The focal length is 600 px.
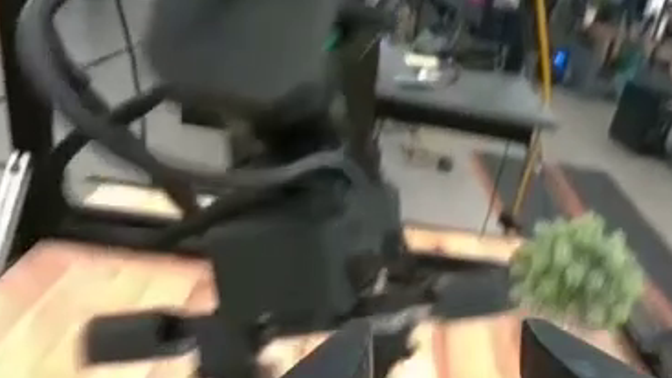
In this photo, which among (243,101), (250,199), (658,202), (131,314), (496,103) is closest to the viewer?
(243,101)

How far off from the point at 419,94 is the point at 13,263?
0.732 metres

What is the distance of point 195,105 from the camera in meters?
0.203

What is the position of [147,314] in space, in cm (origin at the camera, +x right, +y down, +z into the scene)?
(-8.0, 5.5, 26.2)

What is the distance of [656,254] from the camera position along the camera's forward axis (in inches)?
111.37

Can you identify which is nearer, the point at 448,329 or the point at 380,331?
the point at 380,331

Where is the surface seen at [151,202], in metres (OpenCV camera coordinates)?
(-0.253, 0.021, 0.857)

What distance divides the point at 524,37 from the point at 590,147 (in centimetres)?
338.0

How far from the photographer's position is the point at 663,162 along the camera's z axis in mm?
4355

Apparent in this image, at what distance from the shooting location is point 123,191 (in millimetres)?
887

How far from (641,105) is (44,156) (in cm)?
452.7

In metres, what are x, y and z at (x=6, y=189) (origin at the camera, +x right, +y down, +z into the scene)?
(-0.366, 0.003, 0.707)

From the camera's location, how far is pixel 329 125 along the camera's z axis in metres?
0.233

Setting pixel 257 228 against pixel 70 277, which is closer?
pixel 257 228

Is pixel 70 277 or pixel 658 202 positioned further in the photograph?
pixel 658 202

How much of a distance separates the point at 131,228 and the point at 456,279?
0.600 meters

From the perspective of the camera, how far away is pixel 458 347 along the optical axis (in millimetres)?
633

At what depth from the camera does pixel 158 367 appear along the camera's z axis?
21.81 inches

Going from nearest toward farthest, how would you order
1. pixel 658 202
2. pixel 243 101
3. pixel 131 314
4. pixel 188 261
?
1. pixel 243 101
2. pixel 131 314
3. pixel 188 261
4. pixel 658 202

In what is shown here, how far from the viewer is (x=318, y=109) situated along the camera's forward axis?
21.6 cm

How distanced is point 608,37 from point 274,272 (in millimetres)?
5473

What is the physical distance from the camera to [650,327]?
0.666 m
